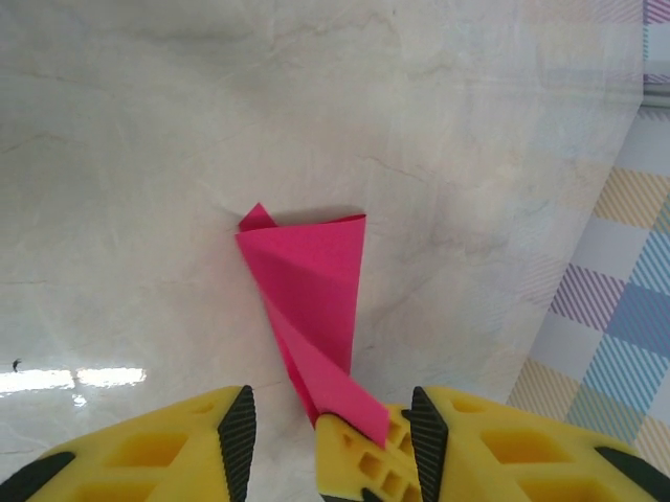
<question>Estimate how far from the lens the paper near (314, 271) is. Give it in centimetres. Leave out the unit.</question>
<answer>19.7</answer>
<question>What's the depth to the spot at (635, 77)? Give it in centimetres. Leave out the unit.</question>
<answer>54.5</answer>
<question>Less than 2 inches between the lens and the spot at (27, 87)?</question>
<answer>No</answer>
